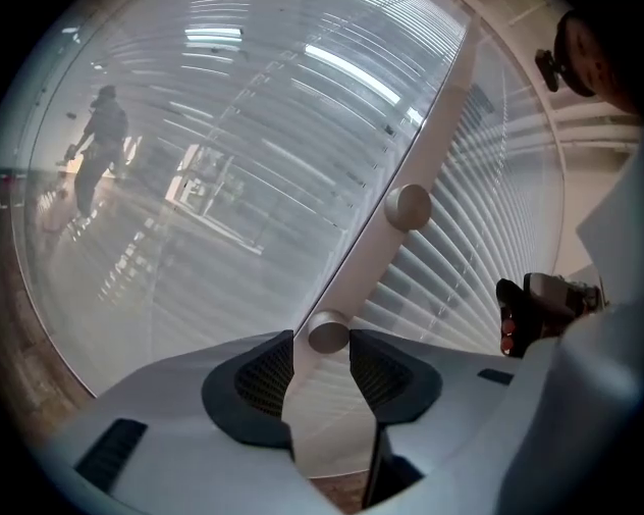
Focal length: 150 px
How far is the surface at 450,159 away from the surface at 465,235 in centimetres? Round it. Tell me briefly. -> About 9 centimeters apart.
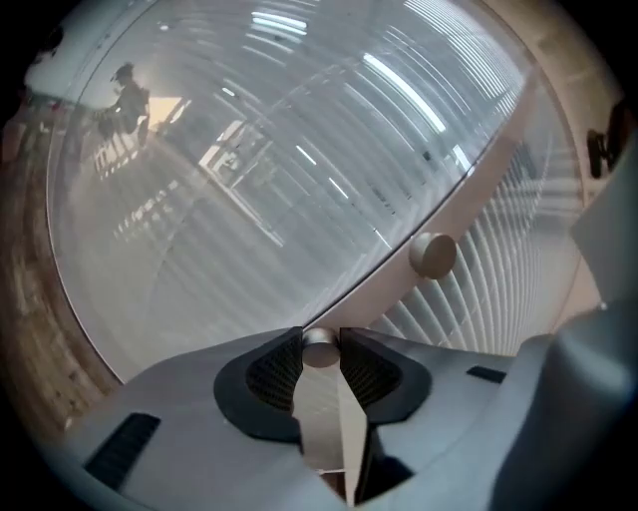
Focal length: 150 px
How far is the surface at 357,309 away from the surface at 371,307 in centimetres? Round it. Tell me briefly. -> About 1 centimeter apart.
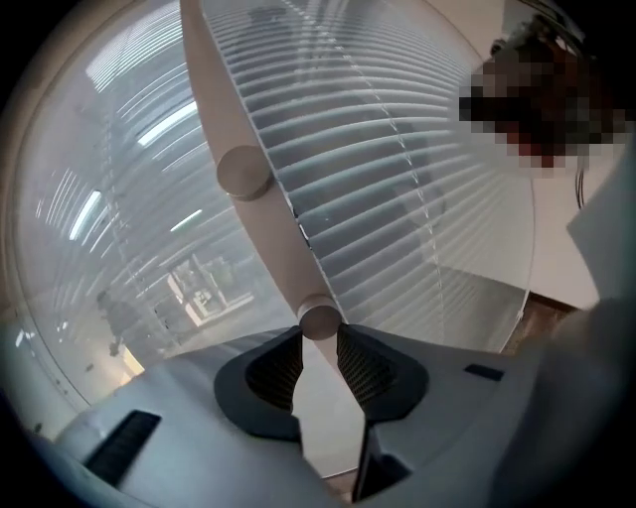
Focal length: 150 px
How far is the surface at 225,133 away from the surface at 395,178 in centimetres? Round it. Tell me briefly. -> About 17 centimeters apart.
